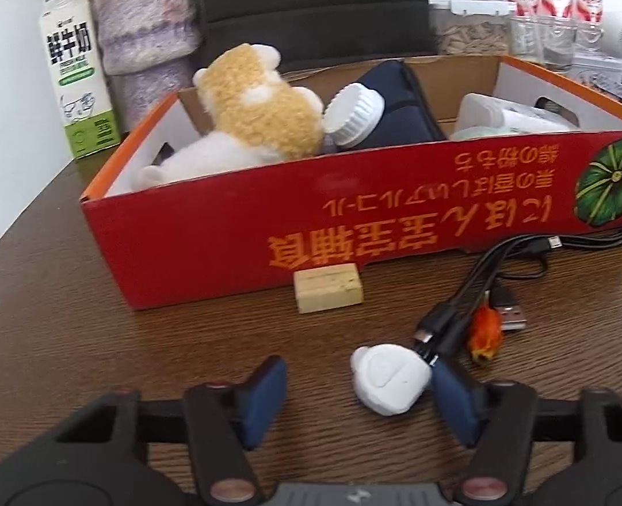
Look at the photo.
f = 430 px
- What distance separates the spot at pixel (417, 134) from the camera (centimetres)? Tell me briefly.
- Maybe 23 cm.
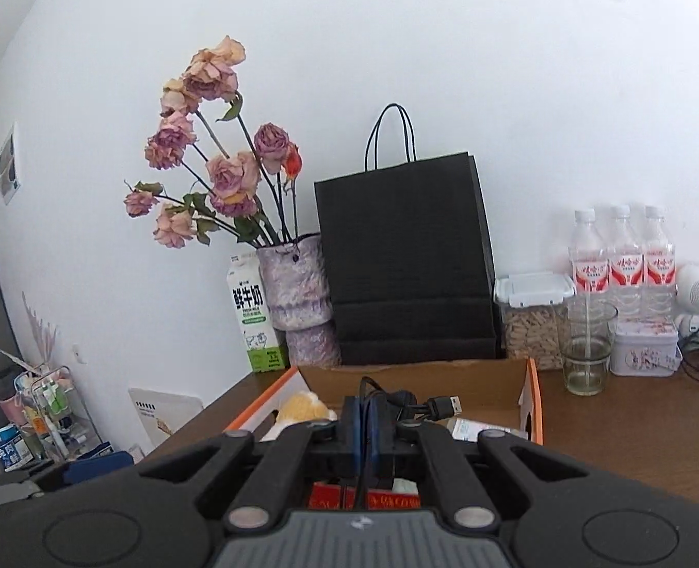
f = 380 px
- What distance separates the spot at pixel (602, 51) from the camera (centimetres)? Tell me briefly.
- Maybe 43 cm.
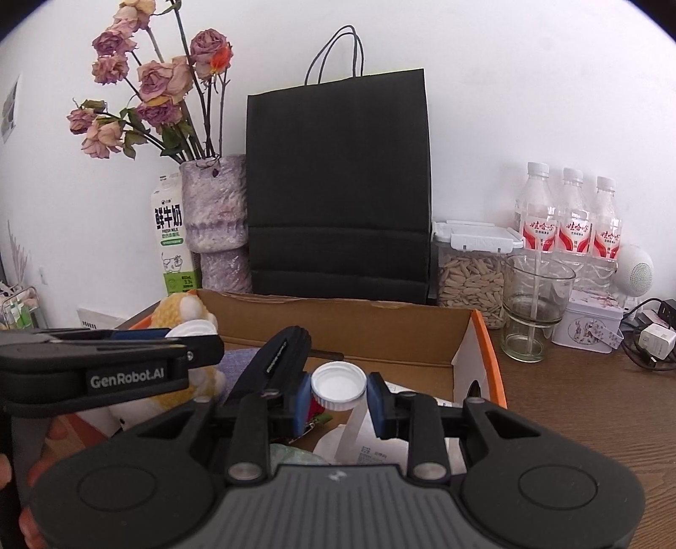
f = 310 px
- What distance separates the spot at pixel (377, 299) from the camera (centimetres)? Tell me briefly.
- Maybe 41 cm.
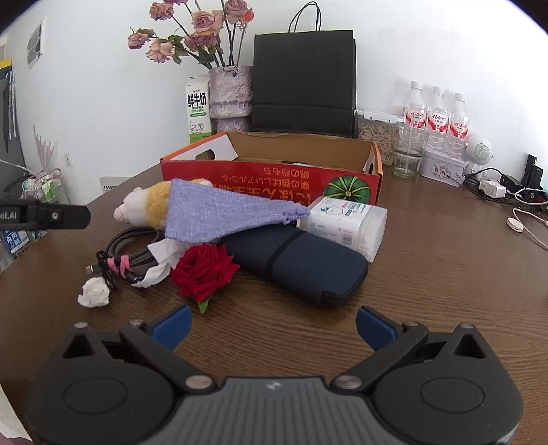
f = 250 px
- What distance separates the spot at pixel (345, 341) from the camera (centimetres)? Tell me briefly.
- Maybe 18 cm.
